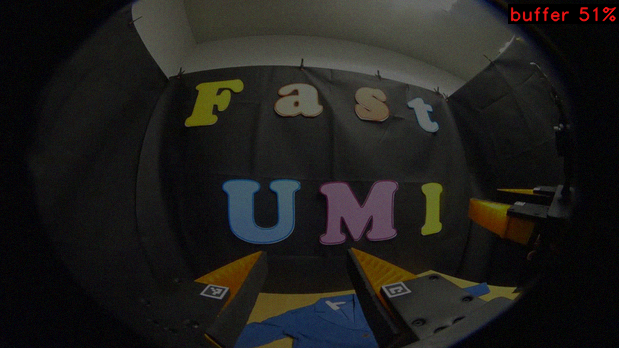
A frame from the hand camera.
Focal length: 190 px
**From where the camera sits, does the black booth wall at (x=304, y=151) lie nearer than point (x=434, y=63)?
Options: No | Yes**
Yes

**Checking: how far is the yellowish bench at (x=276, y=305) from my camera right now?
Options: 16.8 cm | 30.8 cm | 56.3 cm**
56.3 cm

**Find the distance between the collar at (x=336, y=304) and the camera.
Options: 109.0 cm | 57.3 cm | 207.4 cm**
57.3 cm

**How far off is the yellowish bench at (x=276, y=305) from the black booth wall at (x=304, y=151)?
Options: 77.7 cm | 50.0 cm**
77.7 cm

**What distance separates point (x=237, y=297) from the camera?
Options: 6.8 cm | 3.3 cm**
6.8 cm

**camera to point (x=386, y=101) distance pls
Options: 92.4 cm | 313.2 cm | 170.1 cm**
92.4 cm

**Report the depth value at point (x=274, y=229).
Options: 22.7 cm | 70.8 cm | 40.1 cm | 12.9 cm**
70.8 cm

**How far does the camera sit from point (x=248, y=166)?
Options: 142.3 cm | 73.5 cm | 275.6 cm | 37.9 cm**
73.5 cm

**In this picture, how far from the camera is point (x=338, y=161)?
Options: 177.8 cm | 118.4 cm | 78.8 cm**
78.8 cm

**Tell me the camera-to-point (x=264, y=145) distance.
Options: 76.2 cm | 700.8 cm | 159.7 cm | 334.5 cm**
76.2 cm

